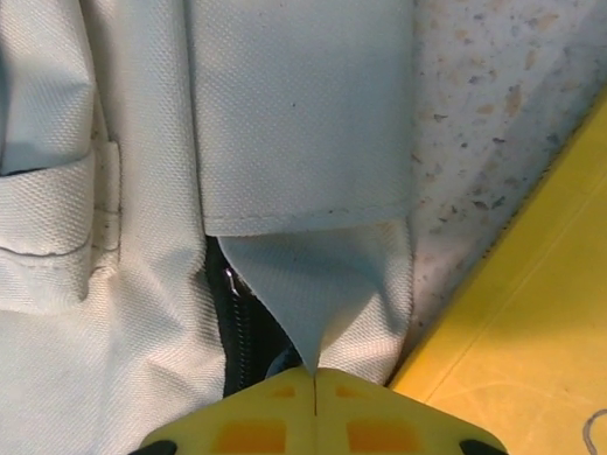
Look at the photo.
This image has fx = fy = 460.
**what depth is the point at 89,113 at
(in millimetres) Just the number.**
108

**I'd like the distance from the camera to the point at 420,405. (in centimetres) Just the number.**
7.3

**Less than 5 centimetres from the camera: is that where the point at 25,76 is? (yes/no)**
no

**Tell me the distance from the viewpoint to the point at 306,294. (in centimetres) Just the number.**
10.2

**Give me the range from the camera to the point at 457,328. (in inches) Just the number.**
4.0

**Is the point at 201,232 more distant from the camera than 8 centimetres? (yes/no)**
yes

